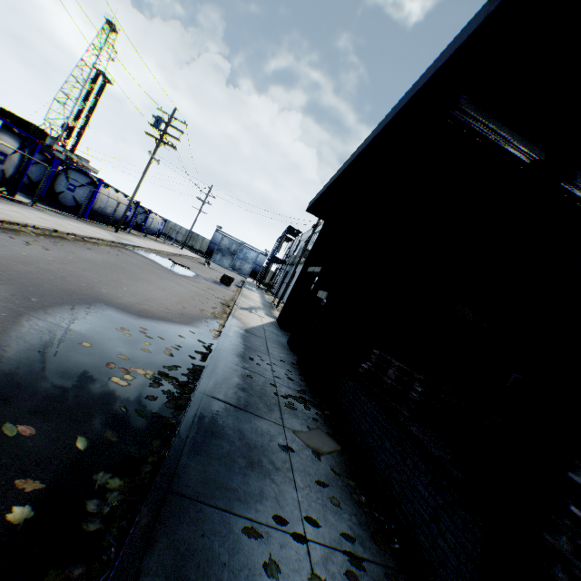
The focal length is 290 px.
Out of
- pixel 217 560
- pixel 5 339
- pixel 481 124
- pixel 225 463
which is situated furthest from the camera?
pixel 481 124

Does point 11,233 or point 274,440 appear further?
point 11,233

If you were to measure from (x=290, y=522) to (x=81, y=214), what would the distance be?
69.4 ft

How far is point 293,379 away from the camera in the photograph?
7.22 m

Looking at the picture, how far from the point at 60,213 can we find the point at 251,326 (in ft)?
46.7

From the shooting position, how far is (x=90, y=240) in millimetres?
13883

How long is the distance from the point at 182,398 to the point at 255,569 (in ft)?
8.51

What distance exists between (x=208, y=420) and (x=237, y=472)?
87cm

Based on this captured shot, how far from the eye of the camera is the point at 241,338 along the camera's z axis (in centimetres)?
873

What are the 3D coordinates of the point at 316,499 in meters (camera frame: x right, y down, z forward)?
(0.29, 2.35, 3.26)

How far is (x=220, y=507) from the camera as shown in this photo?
2.57 meters

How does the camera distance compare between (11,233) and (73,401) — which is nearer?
(73,401)

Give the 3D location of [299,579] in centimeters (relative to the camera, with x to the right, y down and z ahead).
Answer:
(7, 225, 226)

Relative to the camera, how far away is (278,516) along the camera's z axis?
108 inches

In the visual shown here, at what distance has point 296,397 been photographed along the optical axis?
239 inches

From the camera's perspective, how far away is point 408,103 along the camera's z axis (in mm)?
4723

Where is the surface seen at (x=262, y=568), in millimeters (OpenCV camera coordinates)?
(-211, 2120, 2213)

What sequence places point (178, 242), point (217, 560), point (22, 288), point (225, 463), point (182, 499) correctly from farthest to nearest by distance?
1. point (178, 242)
2. point (22, 288)
3. point (225, 463)
4. point (182, 499)
5. point (217, 560)

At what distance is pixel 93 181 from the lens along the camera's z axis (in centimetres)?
1986

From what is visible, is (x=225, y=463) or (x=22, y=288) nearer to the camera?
(x=225, y=463)

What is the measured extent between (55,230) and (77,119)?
6997 cm

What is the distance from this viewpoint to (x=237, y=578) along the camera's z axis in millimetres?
2057

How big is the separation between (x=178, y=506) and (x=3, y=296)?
483 cm
